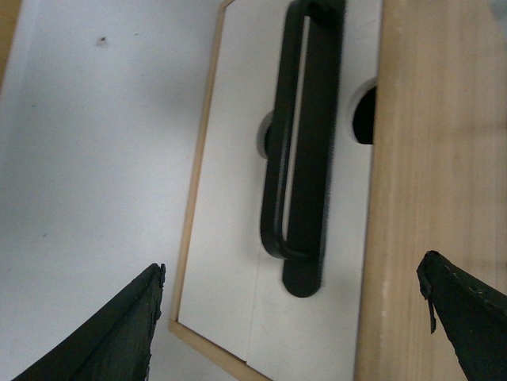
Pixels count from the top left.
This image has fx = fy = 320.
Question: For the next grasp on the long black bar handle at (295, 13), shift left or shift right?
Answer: Right.

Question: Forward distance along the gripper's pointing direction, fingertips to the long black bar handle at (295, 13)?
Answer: 15 centimetres.

